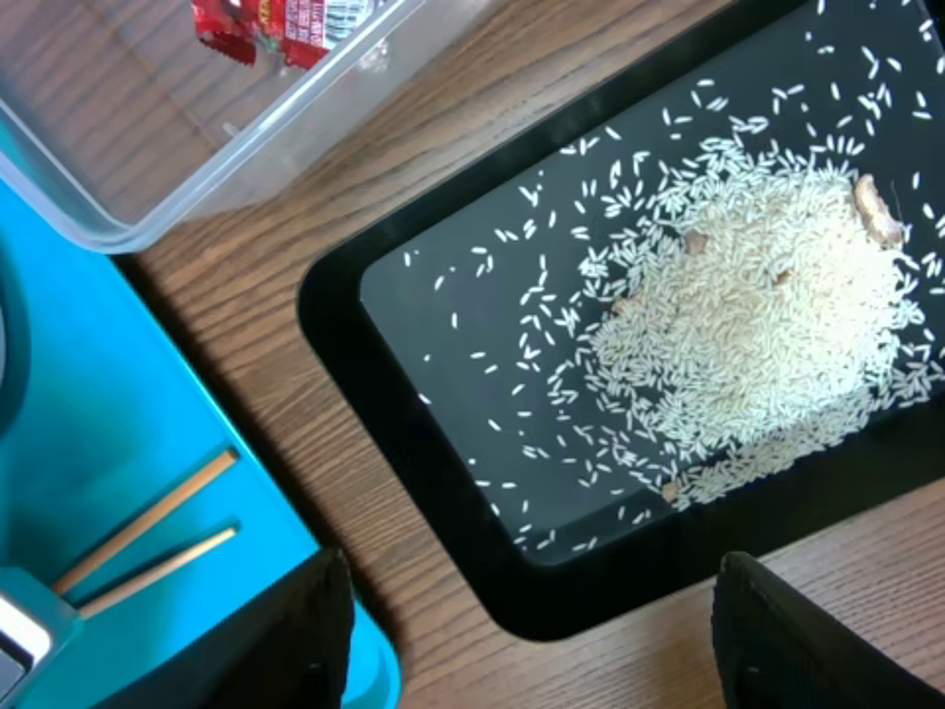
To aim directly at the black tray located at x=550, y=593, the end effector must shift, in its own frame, down.
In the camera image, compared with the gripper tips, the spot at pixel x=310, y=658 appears lower.
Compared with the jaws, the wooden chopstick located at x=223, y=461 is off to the left.
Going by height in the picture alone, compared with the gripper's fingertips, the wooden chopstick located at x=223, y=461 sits higher.
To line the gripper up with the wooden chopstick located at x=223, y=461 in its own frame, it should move 14.9 centimeters to the left and 10.5 centimeters down.
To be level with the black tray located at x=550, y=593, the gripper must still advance 15.2 centimeters.
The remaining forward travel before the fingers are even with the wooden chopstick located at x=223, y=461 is 18.5 centimeters.
